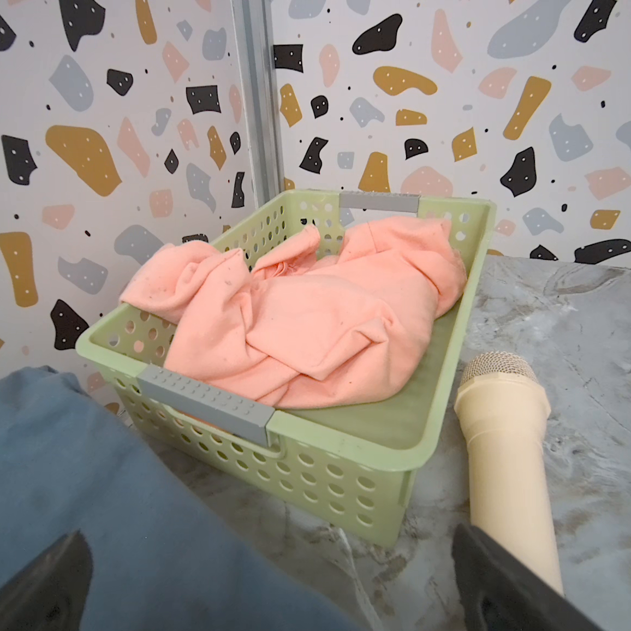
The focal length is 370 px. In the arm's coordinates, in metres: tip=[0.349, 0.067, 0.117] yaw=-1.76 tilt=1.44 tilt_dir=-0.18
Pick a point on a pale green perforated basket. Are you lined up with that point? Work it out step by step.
Pale green perforated basket: at (338, 460)
Going straight down, the gripper lands at: (279, 629)
Offset right in the picture ≈ 0.028 m
Offset up in the picture ≈ 0.052 m
Picture right, in the arm's axes = (cos(yaw), sin(yaw)) = (cos(-1.76), sin(-1.76)) = (-0.188, -0.982)
Picture up, in the arm's axes = (-sin(yaw), cos(yaw)) = (0.982, -0.188)
Move = offset right × picture right + offset up × picture up = 0.028 × (-0.188, -0.982) + 0.052 × (0.982, -0.188) = (0.046, -0.037) m
Target = tip + move = (0.349, 0.067) + (0.046, -0.037) = (0.395, 0.030) m
Length of the move = √(0.046² + (-0.037)²) = 0.059 m
Lined up (within 0.02 m)? 0.059 ≥ 0.02, so no
